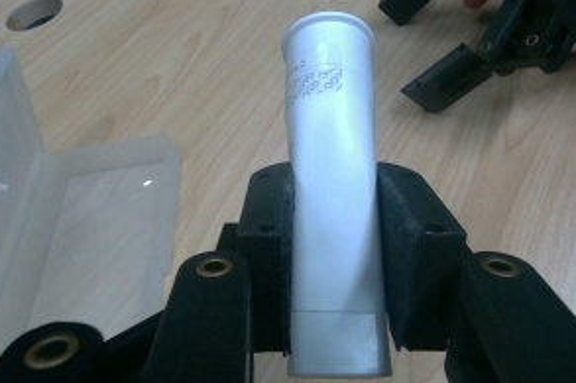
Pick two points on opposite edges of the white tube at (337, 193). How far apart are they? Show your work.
Real size ≈ 1.8 cm
Opposite edges: (296, 195), (375, 193)
Size in pixels = sqrt((375 - 296)^2 + (195 - 193)^2) = 79 px
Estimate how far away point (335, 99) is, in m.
0.11
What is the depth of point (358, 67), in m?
0.12
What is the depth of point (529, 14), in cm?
18.8
